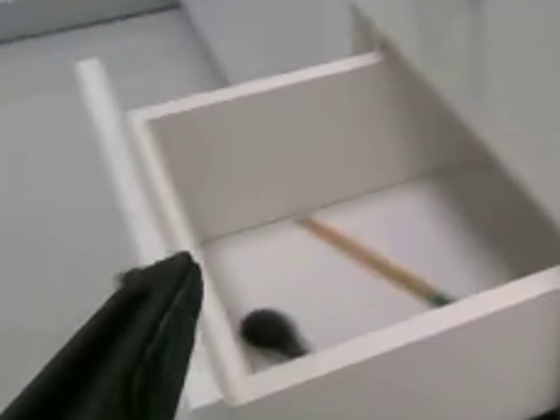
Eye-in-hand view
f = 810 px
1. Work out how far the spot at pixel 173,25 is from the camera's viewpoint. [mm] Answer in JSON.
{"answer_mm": 1862}
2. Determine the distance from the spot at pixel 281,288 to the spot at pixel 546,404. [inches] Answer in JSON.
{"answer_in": 10.1}
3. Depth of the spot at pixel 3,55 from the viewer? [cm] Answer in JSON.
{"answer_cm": 185.7}
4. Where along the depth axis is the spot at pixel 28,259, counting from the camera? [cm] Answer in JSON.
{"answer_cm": 135.1}
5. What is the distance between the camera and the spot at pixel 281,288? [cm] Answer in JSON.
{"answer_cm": 70.1}
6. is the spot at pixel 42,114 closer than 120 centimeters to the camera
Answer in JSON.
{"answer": false}
